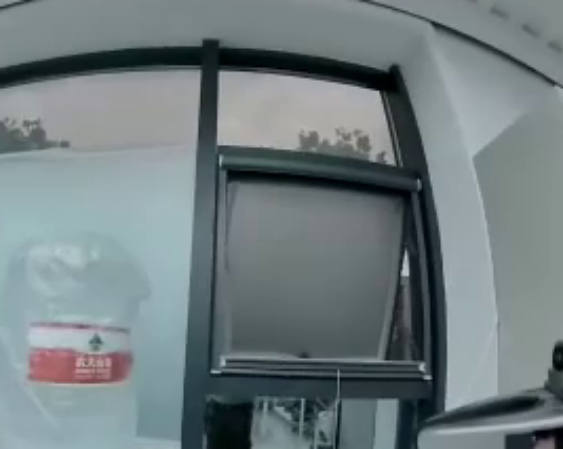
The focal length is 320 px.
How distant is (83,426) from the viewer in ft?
1.242

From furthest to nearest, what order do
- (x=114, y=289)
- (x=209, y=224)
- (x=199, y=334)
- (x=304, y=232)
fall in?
(x=304, y=232) > (x=209, y=224) > (x=199, y=334) > (x=114, y=289)

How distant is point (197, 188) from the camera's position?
122.6 centimetres

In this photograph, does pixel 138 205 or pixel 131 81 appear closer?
pixel 138 205

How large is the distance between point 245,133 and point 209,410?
4.062ft

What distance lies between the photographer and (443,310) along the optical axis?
1257 mm

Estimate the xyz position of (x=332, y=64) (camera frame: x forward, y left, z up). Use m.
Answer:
(1.809, -0.291, 0.874)

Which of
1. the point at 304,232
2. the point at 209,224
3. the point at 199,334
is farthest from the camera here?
the point at 304,232

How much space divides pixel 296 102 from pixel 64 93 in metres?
1.186

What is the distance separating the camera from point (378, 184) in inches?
59.19

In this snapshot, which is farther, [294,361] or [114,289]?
[294,361]

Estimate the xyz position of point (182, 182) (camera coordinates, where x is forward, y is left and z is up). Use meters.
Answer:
(1.359, 0.412, 0.194)

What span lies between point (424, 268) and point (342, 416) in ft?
2.371

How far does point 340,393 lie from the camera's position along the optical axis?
107.4cm

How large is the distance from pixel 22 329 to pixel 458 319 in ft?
4.530

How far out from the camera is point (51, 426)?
0.346 meters

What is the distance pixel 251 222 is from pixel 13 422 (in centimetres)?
113.0

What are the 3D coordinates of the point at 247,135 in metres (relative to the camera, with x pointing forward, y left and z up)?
(1.539, 0.146, 0.414)

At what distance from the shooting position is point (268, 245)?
1.348 metres

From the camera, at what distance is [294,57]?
176.0cm

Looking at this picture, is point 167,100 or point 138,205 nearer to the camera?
point 138,205

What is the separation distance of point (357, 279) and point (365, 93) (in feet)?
3.504

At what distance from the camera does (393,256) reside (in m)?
1.488
